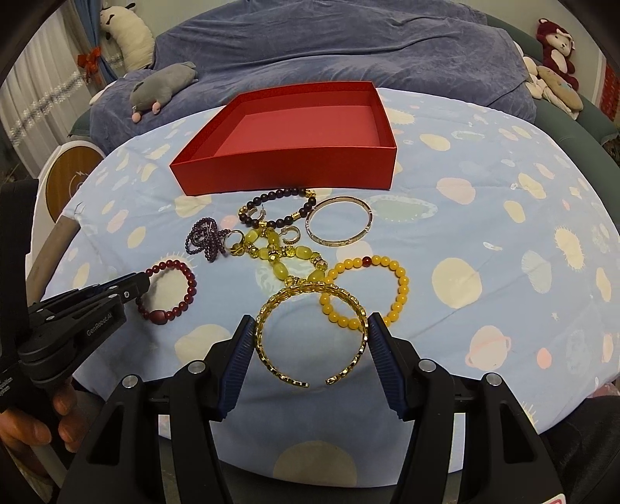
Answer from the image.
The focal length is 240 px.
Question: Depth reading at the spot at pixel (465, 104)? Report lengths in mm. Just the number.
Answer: 367

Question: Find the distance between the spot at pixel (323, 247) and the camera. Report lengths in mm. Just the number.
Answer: 200

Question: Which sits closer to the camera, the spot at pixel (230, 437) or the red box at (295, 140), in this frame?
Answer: spot at pixel (230, 437)

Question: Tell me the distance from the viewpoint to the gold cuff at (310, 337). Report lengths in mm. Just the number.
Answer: 159

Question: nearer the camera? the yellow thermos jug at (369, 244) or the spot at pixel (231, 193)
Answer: Not in frame

